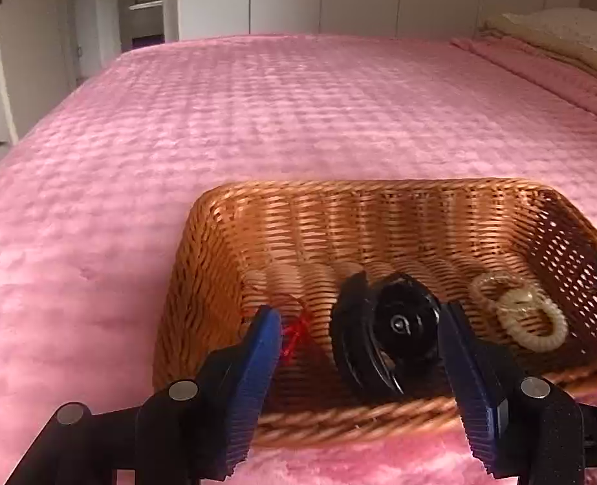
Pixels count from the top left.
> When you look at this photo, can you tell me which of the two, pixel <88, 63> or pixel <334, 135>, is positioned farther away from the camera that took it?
pixel <88, 63>
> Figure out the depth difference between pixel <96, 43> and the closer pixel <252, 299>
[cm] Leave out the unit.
278.7
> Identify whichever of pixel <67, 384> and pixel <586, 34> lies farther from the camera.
pixel <586, 34>
